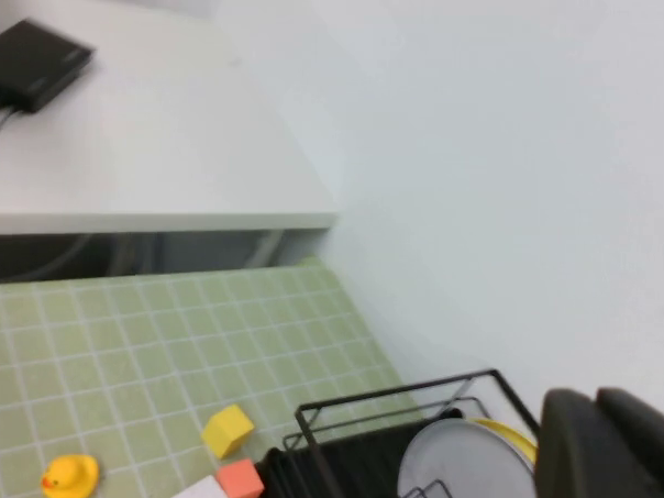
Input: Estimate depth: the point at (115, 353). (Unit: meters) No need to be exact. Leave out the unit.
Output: 0.73
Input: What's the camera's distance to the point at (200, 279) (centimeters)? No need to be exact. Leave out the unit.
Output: 86
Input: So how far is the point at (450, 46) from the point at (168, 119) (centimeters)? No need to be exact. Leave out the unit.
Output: 46
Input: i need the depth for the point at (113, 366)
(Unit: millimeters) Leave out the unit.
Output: 721
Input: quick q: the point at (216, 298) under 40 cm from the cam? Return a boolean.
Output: false
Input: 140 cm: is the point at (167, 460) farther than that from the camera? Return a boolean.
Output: false
